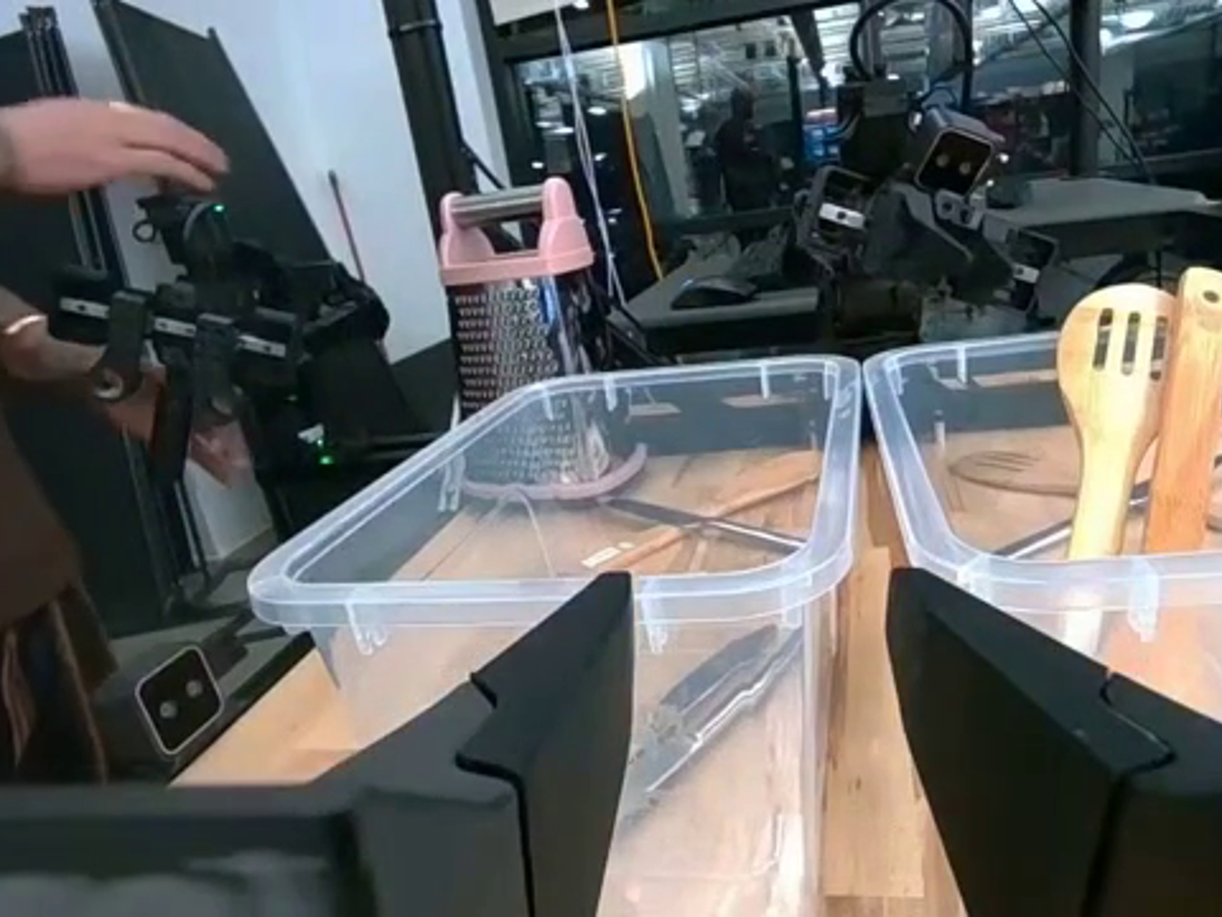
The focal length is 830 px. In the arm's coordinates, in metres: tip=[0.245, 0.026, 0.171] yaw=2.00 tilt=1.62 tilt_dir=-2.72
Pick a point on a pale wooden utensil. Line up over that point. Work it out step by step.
Pale wooden utensil: pixel (1207, 291)
Going straight down, the gripper lands at: (801, 877)
Gap right in the image: about 0.221 m
Gap up in the image: about 0.272 m
Image right, in the arm's axes = (cos(yaw), sin(yaw)) = (cos(2.00), sin(2.00)) = (-0.416, 0.909)
Image up, in the arm's axes = (-sin(yaw), cos(yaw)) = (-0.909, -0.416)
Move = gap right * image right + gap up * image up = 0.221 * (-0.416, 0.909) + 0.272 * (-0.909, -0.416) = (-0.339, 0.088) m
New position = tip + move = (0.245, 0.026) + (-0.339, 0.088) = (-0.094, 0.114) m
Length of the move = sqrt((-0.339)^2 + 0.088^2) = 0.350 m
Already lined up (within 0.02 m)? 0.350 >= 0.02, so no
